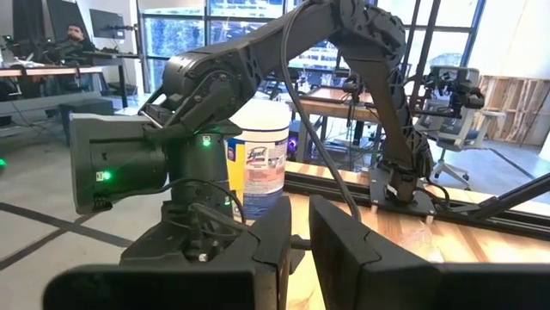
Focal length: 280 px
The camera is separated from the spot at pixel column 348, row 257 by 0.065 m.
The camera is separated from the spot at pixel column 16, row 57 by 2.872 m.
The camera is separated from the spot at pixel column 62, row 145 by 3.243 m.
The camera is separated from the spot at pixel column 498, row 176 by 3.067 m.
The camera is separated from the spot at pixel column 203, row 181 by 0.248 m.
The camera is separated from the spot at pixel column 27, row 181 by 2.412 m.
